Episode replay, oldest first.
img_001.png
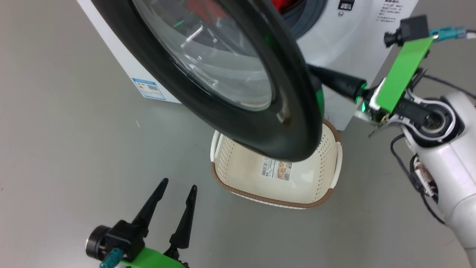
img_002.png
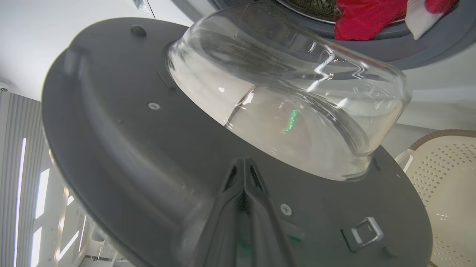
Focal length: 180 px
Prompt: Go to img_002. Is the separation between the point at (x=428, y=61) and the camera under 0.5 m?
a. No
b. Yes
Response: b

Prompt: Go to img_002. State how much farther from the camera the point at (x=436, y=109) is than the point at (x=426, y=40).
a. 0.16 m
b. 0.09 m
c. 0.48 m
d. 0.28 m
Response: b

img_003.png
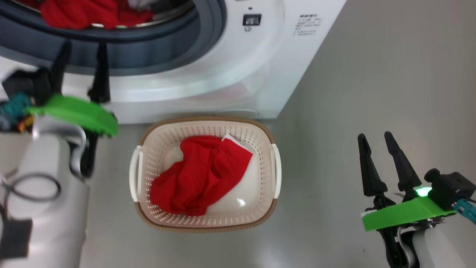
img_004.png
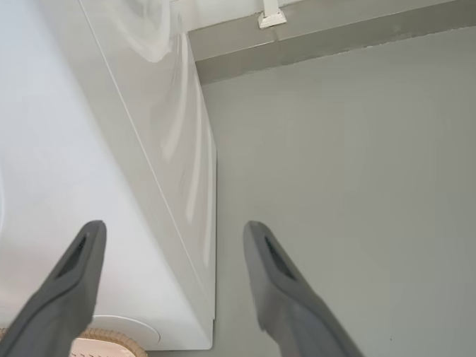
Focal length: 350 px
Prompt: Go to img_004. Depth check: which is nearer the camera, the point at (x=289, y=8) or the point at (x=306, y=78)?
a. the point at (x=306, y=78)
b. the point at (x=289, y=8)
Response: a

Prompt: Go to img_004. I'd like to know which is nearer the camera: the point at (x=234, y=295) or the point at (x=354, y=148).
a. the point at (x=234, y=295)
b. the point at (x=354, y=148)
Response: a

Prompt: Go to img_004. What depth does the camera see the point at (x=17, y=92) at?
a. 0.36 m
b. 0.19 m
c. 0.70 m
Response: b

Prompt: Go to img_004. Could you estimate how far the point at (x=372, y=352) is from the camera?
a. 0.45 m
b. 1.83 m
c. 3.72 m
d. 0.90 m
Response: a

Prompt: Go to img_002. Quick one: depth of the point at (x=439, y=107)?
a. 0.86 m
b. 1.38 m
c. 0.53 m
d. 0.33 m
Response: d

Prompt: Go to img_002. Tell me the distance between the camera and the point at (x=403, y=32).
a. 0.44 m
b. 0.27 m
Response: b

